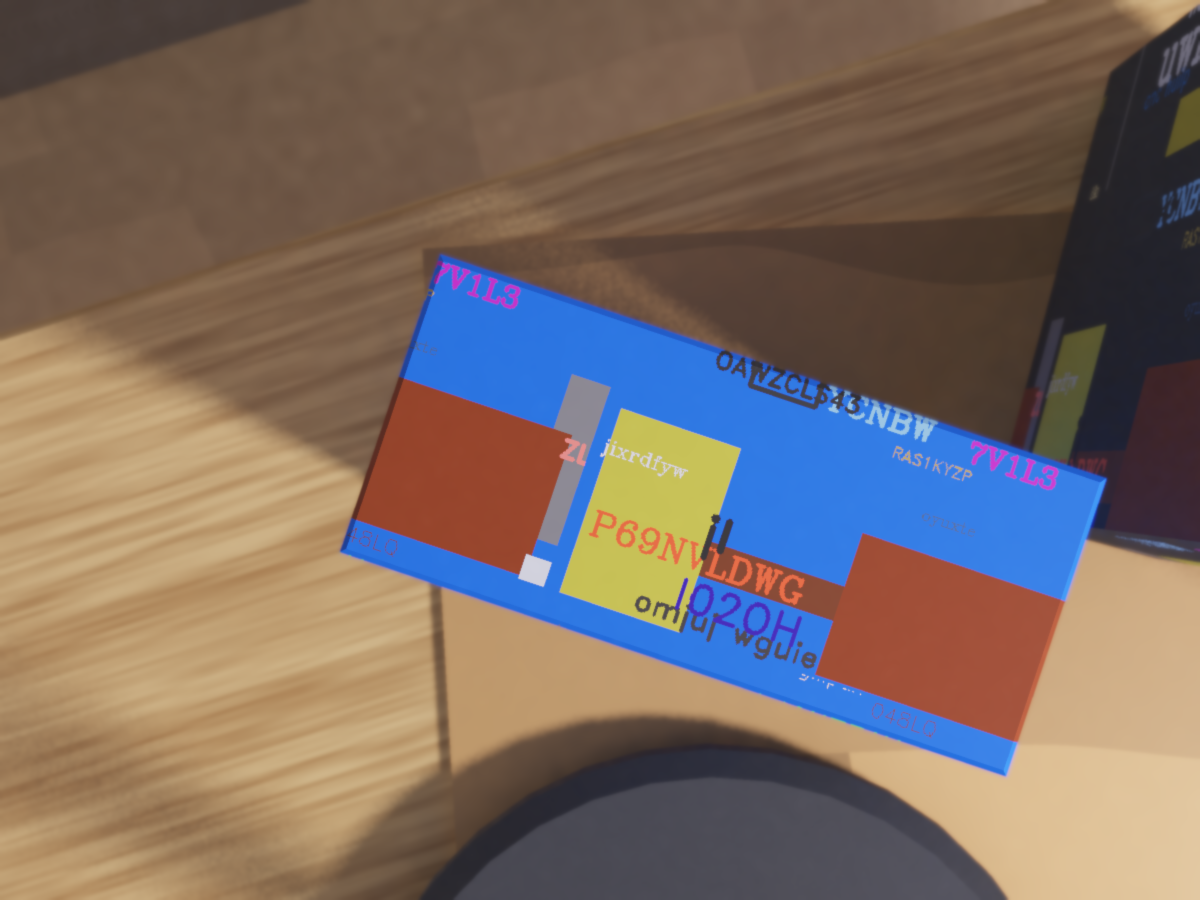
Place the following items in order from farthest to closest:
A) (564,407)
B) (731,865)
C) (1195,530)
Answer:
(731,865) → (1195,530) → (564,407)

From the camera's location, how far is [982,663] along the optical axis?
0.791 ft

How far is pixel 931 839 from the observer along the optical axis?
0.387 metres

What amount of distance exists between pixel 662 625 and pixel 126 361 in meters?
0.203

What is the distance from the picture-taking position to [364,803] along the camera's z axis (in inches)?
15.97

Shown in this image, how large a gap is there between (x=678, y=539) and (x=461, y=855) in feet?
0.556

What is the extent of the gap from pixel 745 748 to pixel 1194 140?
0.505 ft

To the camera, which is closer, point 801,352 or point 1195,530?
point 1195,530

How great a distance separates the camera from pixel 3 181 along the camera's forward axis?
49.86 inches

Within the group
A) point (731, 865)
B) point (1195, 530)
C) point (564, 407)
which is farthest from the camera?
point (731, 865)

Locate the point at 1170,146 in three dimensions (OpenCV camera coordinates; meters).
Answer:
(0.102, -0.054, 0.336)

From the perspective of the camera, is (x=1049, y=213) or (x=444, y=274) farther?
(x=1049, y=213)

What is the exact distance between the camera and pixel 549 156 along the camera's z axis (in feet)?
4.156

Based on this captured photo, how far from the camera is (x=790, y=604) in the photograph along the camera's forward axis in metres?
0.241

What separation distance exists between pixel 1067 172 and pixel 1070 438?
8.1 cm

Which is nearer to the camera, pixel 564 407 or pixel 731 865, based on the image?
pixel 564 407

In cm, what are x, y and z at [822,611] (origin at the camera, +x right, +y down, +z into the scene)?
(2.8, 2.1, 24.1)

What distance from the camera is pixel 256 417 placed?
406mm

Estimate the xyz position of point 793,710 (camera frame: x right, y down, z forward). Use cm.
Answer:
(4.1, 5.6, 40.3)

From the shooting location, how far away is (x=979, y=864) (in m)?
0.390

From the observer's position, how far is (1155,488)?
0.952ft

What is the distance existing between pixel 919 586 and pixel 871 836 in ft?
0.515
